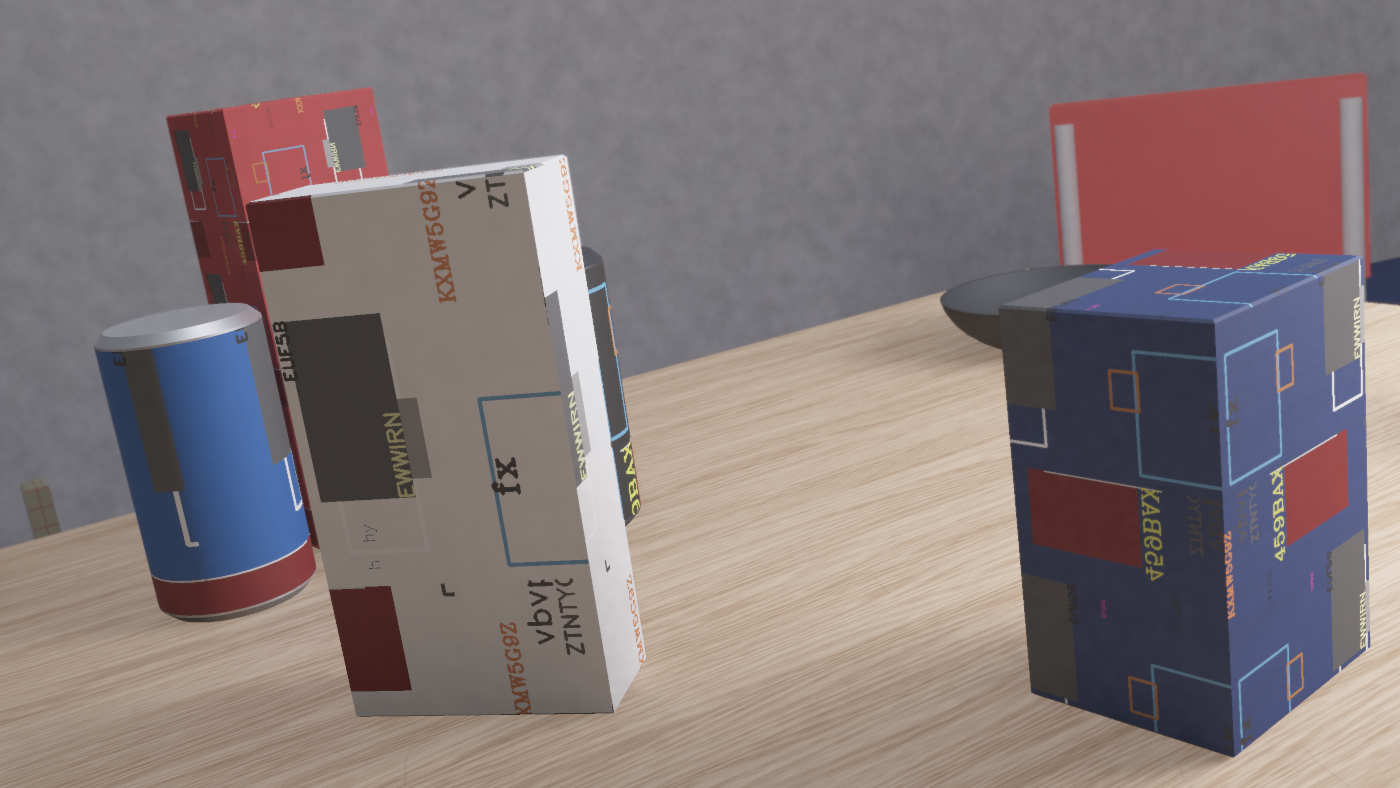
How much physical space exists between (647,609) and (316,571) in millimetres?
176

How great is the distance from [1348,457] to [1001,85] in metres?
3.783

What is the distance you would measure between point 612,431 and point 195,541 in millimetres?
176

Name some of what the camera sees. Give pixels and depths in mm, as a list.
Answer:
- can [207, 460]: 561 mm

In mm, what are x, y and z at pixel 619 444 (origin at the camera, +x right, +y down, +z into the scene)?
(-35, 22, 613)

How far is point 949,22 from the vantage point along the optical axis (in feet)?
12.879

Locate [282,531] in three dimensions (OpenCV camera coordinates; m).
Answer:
(-0.173, 0.057, 0.585)

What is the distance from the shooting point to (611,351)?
60.8cm

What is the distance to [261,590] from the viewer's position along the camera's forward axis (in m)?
0.580

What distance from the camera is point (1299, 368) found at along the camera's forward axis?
379 mm

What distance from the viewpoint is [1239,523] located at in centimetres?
36.6

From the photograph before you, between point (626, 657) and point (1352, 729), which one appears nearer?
point (1352, 729)

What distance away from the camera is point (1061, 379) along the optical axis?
388mm

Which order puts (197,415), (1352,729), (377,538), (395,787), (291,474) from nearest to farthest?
(1352,729)
(395,787)
(377,538)
(197,415)
(291,474)

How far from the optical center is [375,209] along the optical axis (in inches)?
16.64

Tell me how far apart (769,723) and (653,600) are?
0.379 ft

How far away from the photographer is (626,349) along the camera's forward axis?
3.806 meters

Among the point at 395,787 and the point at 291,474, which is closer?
the point at 395,787
